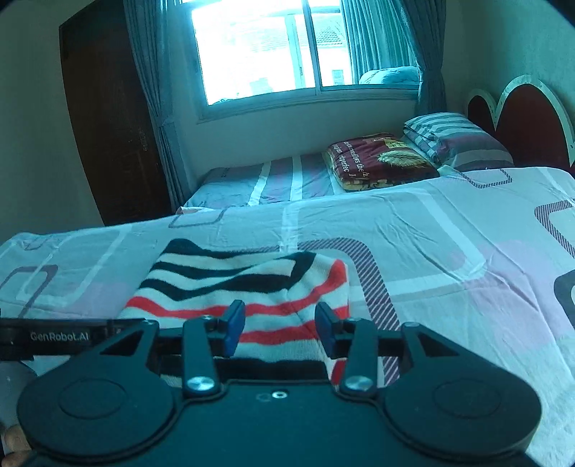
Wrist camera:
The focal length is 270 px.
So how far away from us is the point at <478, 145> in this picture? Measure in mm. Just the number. 1009
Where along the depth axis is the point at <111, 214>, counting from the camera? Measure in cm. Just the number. 205.5
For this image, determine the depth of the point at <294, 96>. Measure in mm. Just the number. 1604
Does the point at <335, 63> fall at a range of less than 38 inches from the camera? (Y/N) N
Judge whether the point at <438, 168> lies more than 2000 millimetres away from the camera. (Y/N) N
